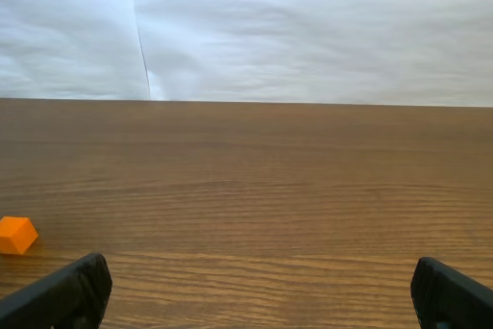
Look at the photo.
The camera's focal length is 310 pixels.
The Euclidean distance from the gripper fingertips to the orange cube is 31 centimetres.
